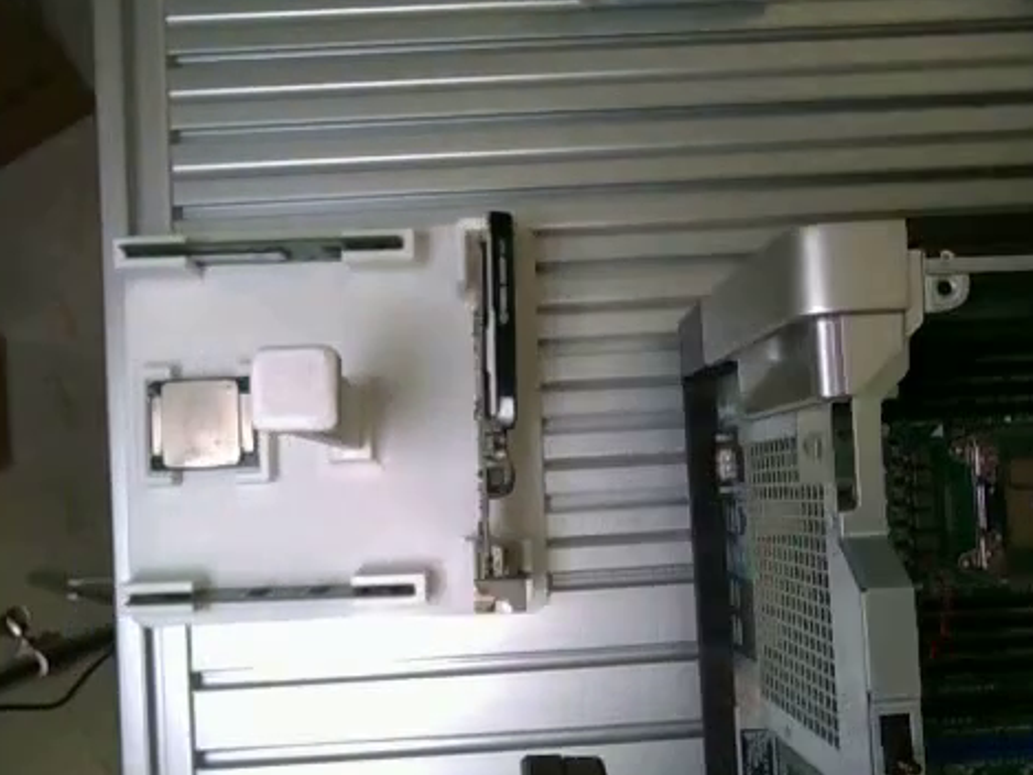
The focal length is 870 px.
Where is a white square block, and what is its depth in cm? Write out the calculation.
Location: (296, 381)
Endpoints: (252, 389), (340, 389)
Size in pixels = 340 - 252 = 88 px
Actual size ≈ 2.9 cm
Distance from the camera = focal length · actual size / size in pixels = 870 · 2.9 / 88 = 28.7 cm
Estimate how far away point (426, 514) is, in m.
0.430
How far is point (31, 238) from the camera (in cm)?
130.1
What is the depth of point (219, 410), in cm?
41.8
